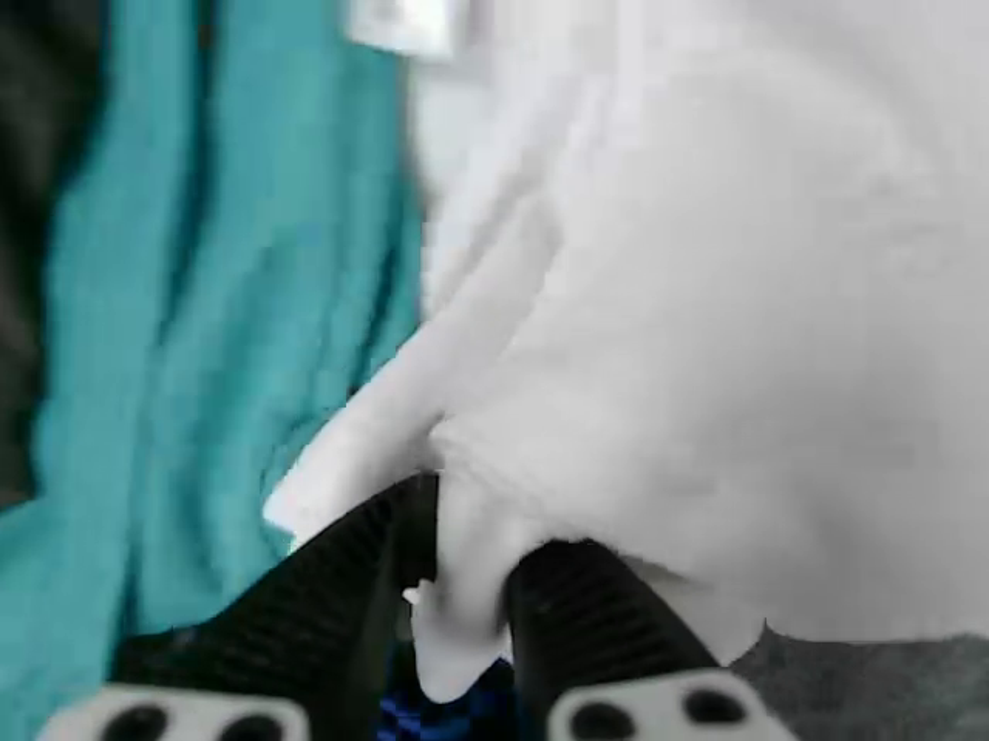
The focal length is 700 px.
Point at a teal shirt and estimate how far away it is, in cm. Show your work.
Position in the image: (207, 343)
Edges: (48, 347), (343, 403)
Apparent size = sqrt((343 - 48)**2 + (403 - 347)**2) = 300 px
Actual size ~ 6.4 cm
Distance from the camera = focal length * actual size / apparent size = 700 * 6.4 / 300 = 14.9 cm
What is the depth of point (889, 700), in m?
0.170
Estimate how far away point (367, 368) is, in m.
0.148
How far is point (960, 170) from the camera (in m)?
0.124
